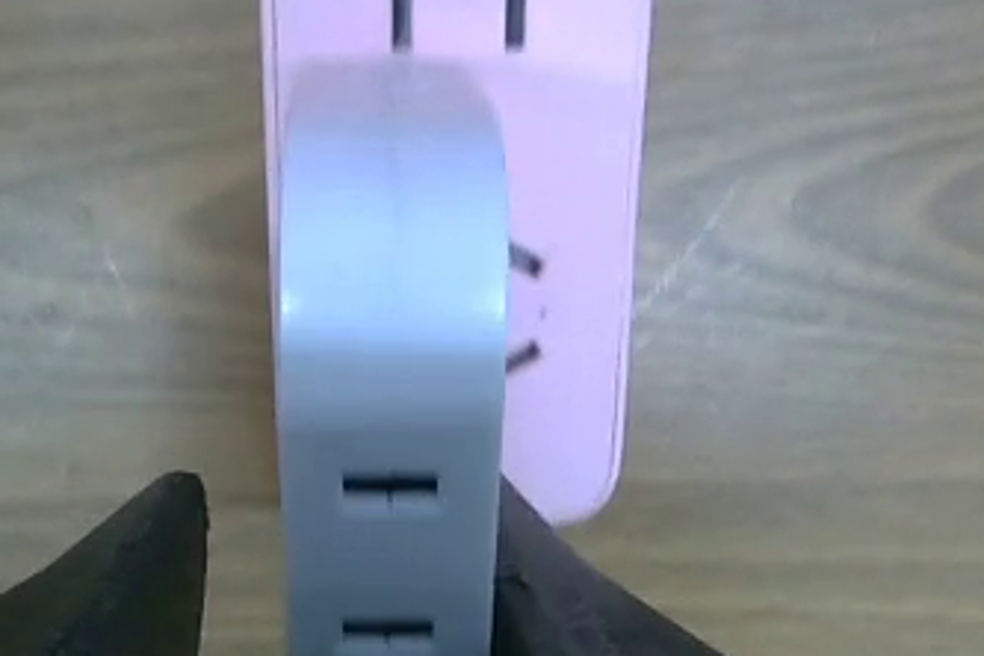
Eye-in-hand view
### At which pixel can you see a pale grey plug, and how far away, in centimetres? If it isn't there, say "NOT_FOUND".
x=385, y=308, 8.5 centimeters

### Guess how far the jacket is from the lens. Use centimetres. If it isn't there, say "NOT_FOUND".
NOT_FOUND

